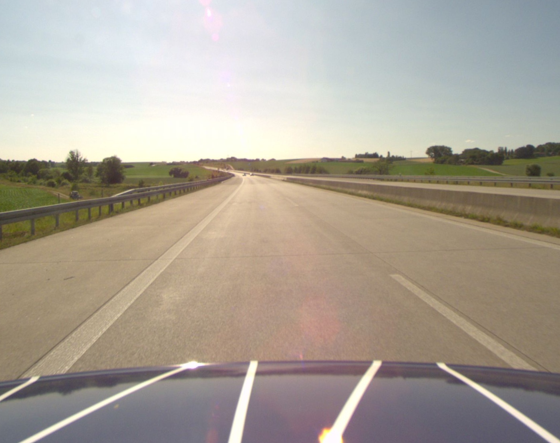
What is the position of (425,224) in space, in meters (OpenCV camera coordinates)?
(4.24, 0.05, 11.23)

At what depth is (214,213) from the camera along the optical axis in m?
15.4

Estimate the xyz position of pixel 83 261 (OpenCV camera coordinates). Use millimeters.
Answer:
(-3984, 811, 7230)

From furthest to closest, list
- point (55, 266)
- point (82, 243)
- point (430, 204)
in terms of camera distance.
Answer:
point (430, 204) > point (82, 243) > point (55, 266)

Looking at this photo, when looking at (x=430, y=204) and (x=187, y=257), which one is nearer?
(x=187, y=257)

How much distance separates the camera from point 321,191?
99.8 feet

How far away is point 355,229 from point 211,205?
10.7 meters

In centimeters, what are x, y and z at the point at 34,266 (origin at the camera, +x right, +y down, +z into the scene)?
(-479, 87, 689)

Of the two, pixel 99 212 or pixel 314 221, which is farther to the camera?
pixel 99 212

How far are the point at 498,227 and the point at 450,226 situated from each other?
1146 mm

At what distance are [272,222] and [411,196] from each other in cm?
717

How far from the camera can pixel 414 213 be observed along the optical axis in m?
14.1

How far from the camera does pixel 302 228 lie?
10921 millimetres

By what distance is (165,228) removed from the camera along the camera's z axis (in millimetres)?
11615

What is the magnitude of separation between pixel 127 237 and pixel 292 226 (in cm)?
482

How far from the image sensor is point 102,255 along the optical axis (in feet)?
25.7

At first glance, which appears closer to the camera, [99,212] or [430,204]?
[430,204]

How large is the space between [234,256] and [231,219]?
602 cm

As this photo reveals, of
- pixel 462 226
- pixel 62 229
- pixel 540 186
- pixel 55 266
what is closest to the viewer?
pixel 55 266

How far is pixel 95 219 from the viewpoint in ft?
49.1

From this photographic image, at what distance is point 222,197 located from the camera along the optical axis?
2520 cm

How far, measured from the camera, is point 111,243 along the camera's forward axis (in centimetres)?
922

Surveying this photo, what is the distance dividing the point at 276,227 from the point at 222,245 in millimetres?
2857
